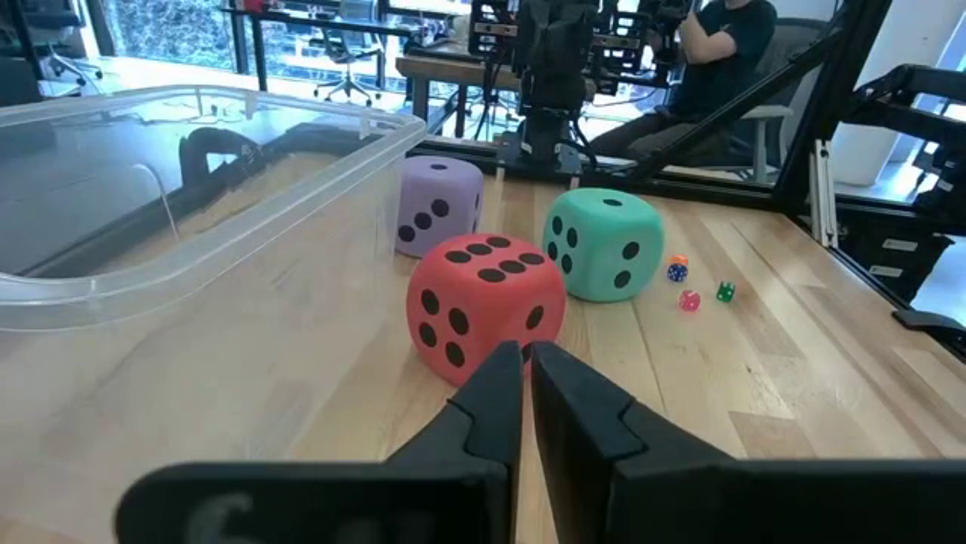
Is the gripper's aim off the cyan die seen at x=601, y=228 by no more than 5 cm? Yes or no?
no

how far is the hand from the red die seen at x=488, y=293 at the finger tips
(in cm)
I'd put it at 17.5 cm.

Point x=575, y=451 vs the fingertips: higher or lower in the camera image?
Point x=575, y=451 is lower in the camera image.

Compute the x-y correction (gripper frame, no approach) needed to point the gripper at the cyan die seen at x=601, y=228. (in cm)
To center the cyan die seen at x=601, y=228 on the tool axis, the gripper moves 8.3 cm to the right and 4.4 cm down.

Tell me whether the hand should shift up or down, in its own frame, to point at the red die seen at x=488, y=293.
In the end effector's frame, pointing straight at the red die seen at x=488, y=293 requires the gripper to move down.

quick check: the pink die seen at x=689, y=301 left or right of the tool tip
Right!

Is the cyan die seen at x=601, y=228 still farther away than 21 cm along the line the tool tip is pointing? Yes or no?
yes

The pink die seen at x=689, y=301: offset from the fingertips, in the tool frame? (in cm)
It's 17.2 cm to the right, 11.5 cm down and 31.0 cm forward in the gripper's frame.

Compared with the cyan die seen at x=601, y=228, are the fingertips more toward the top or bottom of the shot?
The fingertips are nearer the bottom of the shot than the cyan die seen at x=601, y=228.

